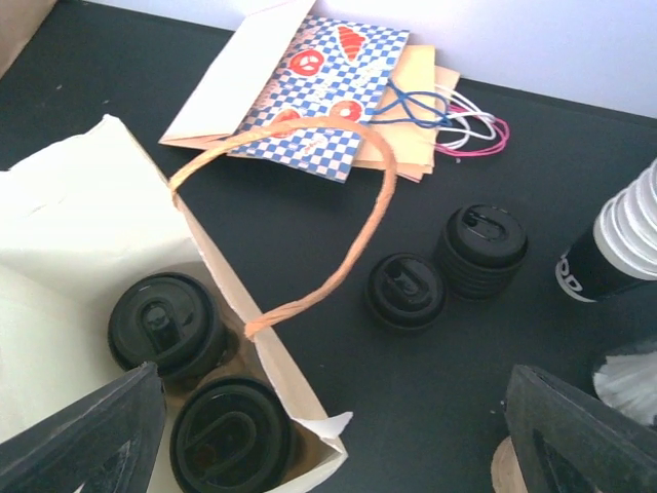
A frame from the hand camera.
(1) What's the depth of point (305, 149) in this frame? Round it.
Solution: 49 cm
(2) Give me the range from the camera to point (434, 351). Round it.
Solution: 43 cm
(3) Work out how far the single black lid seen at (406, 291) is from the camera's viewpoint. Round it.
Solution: 42 cm
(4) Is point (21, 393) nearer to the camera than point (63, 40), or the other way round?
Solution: point (21, 393)
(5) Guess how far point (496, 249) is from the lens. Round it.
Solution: 39 cm
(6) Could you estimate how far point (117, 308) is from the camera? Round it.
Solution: 32 cm
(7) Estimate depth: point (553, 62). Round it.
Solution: 57 cm
